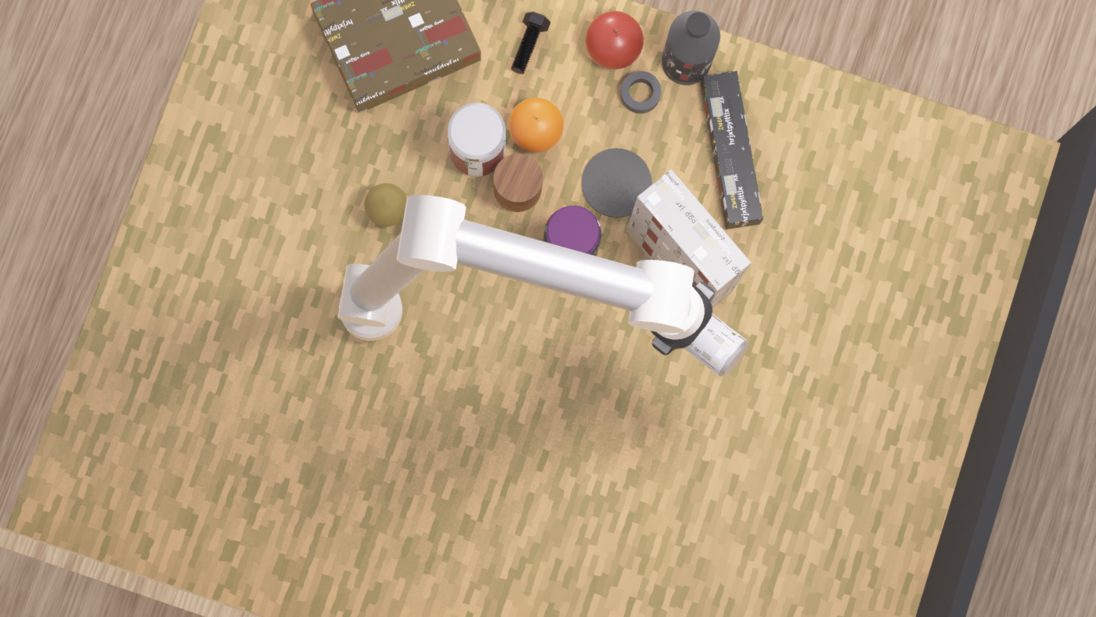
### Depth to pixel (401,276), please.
2.45 metres

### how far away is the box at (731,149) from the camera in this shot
2.90 metres

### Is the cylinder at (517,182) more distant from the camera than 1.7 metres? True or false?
true

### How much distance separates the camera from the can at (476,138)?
2.82 metres

